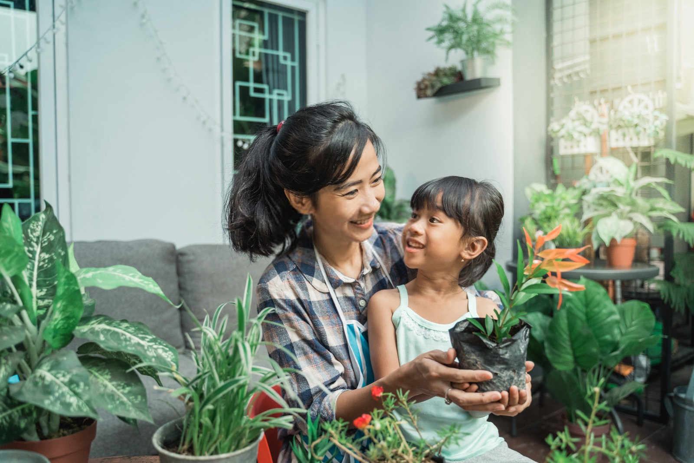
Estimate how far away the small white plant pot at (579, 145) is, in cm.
294.7
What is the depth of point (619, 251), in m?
2.637
